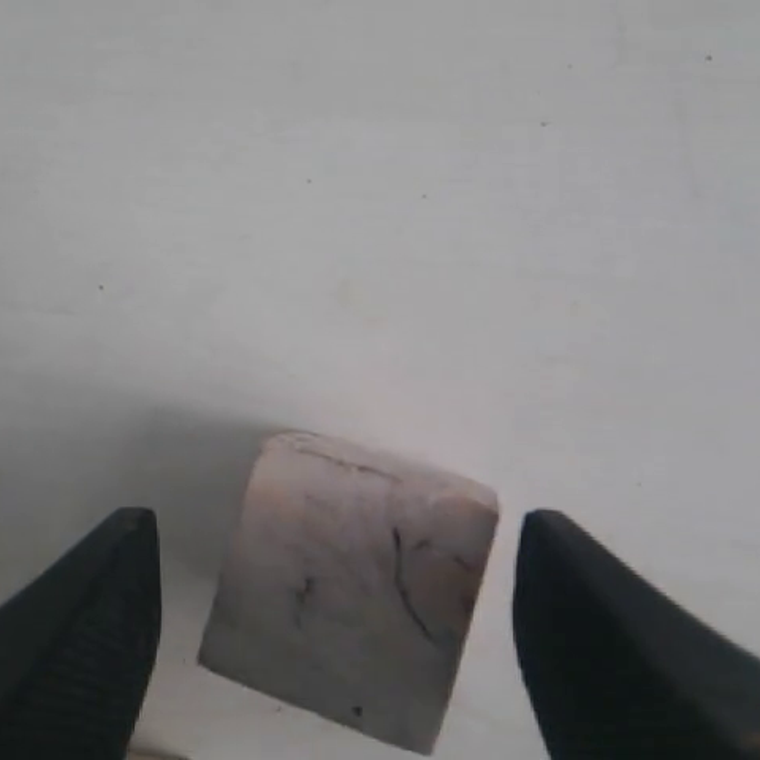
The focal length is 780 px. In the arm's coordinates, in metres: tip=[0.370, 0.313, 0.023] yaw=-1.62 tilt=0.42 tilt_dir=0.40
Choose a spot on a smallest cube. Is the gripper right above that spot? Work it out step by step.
Smallest cube: pixel (352, 585)
Spot straight below the gripper: (345, 568)
Gap right in the picture ≈ 0.002 m
Gap up in the picture ≈ -0.003 m
Picture right, in the arm's axes = (cos(yaw), sin(yaw)) = (cos(-1.62), sin(-1.62)) = (-0.049, -0.999)
Picture up, in the arm's axes = (-sin(yaw), cos(yaw)) = (0.999, -0.049)
Move = gap right * picture right + gap up * picture up = 0.002 * (-0.049, -0.999) + (-0.003) * (0.999, -0.049) = (-0.003, -0.002) m
Goal = tip + move = (0.370, 0.313) + (-0.003, -0.002) = (0.367, 0.311) m
Distance to move = sqrt((-0.003)^2 + (-0.002)^2) = 0.004 m
Lined up (within 0.02 m)? 0.004 < 0.02, so yes
